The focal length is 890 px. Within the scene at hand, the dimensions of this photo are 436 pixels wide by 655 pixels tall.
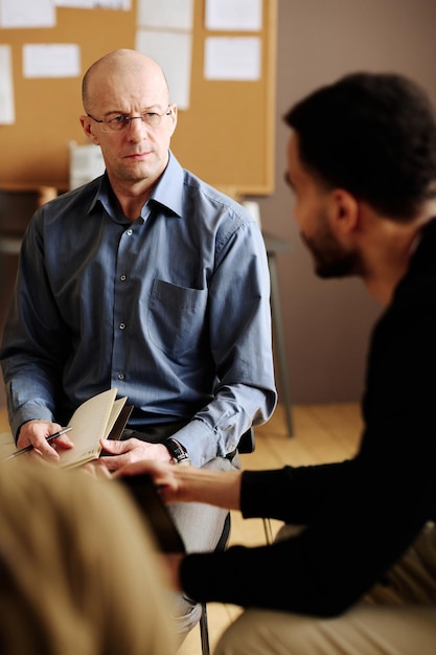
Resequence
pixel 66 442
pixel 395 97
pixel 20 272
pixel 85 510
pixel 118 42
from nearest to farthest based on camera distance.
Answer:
pixel 85 510, pixel 395 97, pixel 66 442, pixel 20 272, pixel 118 42

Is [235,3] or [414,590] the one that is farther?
[235,3]

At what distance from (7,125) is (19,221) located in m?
0.38

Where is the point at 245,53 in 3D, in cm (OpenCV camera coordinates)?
(11, -109, 355)

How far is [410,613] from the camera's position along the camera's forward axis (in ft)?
3.97

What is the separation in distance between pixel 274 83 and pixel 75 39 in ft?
2.65

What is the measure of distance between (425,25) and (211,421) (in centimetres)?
258

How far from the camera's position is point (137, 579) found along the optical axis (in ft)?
2.16

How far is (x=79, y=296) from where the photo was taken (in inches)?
75.3

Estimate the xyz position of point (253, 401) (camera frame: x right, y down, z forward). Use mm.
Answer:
(73, 151, 1818)

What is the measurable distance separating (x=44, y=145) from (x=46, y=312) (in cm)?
173

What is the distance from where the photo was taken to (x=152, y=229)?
190 cm

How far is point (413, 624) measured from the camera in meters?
1.19

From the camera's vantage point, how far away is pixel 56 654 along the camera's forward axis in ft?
2.10

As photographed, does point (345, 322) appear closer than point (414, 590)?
No

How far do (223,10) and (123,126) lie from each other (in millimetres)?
1819

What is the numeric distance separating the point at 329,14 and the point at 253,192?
2.56 ft

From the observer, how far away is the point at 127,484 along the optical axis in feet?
4.17

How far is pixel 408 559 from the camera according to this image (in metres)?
1.27

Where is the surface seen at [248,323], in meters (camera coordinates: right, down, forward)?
(0.06, -0.01, 1.83)

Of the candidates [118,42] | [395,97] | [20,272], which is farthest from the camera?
[118,42]

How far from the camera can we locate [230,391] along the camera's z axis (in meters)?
1.80

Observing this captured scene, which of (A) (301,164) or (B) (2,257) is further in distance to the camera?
(B) (2,257)
